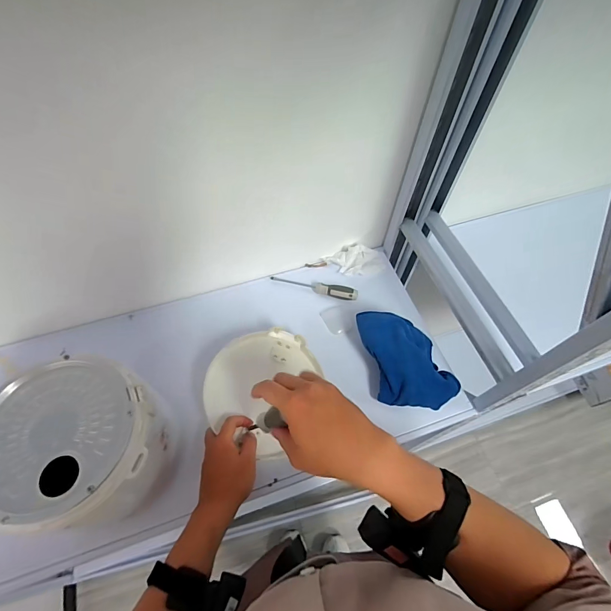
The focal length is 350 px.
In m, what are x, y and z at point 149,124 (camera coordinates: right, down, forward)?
(-0.285, -0.331, 0.631)

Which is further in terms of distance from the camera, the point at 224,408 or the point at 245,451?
the point at 224,408

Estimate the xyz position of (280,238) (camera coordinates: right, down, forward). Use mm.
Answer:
(-55, -146, 760)

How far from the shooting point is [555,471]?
5.053 ft

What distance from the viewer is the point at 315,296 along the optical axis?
730 mm

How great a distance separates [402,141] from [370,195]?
0.408 feet

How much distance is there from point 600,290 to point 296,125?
52.0 centimetres

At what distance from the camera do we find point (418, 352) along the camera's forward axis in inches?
23.73

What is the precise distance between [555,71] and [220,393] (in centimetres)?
87.1

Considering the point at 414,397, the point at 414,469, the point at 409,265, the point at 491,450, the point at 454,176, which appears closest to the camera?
the point at 414,469

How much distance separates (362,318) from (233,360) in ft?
0.789

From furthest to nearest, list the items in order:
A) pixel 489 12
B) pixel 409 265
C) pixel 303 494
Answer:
pixel 303 494 → pixel 409 265 → pixel 489 12

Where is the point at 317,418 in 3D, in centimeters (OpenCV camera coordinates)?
(1.1, 10.9, 33.5)

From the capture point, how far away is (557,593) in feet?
0.949

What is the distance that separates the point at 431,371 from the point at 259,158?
0.511 m

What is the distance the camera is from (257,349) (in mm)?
608

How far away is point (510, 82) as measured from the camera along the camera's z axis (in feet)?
2.511

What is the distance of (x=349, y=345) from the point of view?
70.1cm

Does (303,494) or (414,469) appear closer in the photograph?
(414,469)

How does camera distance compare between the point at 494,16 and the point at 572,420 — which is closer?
the point at 494,16

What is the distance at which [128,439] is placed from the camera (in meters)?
0.407

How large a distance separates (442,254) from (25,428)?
2.348 feet

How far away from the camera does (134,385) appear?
17.54 inches
